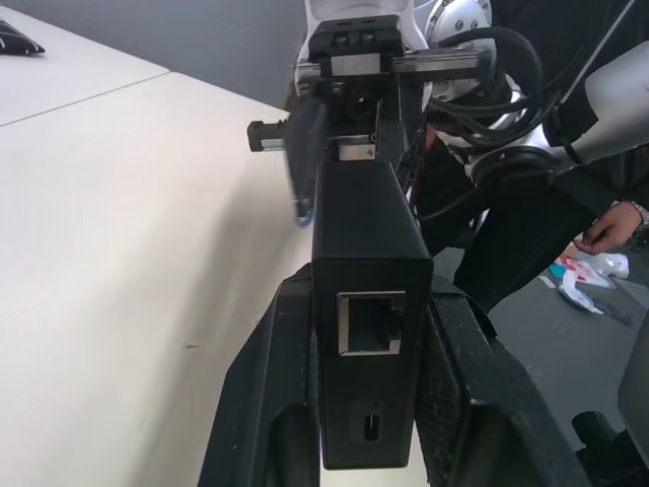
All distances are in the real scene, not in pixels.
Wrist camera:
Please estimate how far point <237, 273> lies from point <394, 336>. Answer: 20.2 centimetres.
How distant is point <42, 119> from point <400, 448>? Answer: 39.7 centimetres.
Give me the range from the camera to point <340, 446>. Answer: 8.5 centimetres.
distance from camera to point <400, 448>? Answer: 8.3 centimetres.
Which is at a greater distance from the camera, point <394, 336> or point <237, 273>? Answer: Point <237, 273>.
